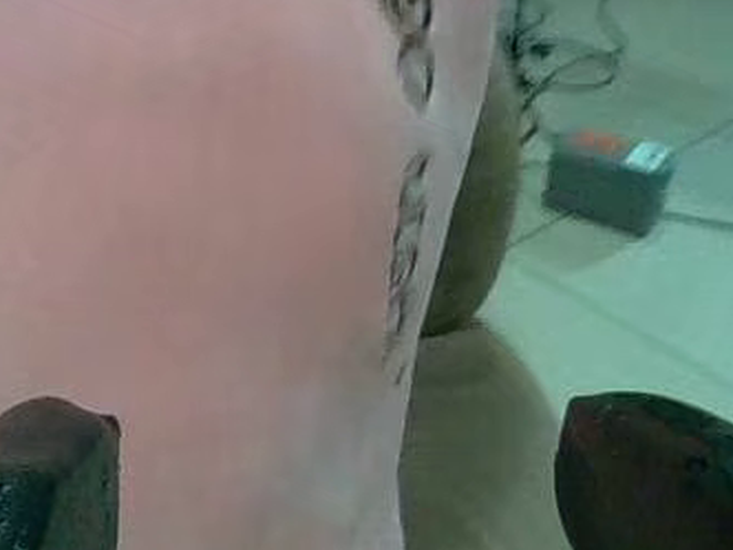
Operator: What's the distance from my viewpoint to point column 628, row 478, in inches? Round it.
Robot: It's about 4 in away.
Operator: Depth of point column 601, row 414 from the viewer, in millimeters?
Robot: It's roughly 101 mm from the lens.
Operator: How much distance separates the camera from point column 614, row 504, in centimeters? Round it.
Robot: Around 9 cm.
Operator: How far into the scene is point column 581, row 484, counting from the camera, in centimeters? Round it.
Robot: The depth is 10 cm.
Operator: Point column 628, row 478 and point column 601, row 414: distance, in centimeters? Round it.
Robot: I get 1 cm.
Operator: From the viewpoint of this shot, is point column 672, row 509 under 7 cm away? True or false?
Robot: false
